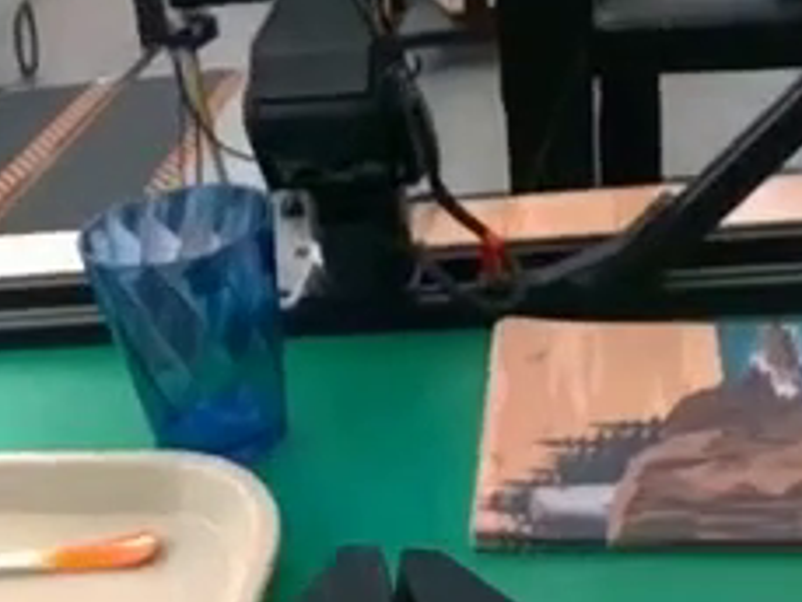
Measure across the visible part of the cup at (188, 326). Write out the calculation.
Actual span ≈ 7.6 cm
Edges: (114, 335), (281, 317)
Apparent span = √((281 − 114)² + (335 − 317)²) = 168 px
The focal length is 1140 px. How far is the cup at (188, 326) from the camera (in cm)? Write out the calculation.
Distance = focal length × actual span / apparent span = 1140 × 7.6 / 168 = 51.6 cm
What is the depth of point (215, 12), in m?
1.150
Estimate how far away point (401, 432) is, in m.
0.540
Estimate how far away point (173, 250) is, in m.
0.542
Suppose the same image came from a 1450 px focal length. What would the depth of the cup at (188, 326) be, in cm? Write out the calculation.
Distance = focal length × actual span / apparent span = 1450 × 7.6 / 168 = 65.6 cm
